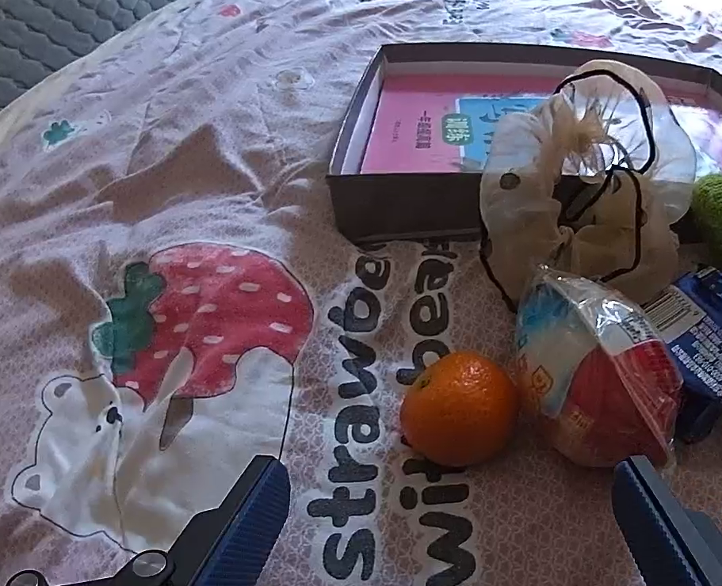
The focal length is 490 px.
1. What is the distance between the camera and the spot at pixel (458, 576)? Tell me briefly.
Approximately 12.6 centimeters.
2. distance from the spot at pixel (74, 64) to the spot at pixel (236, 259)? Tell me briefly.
Estimated: 63.3 centimeters.
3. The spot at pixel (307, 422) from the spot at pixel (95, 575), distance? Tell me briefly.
~10.4 centimeters
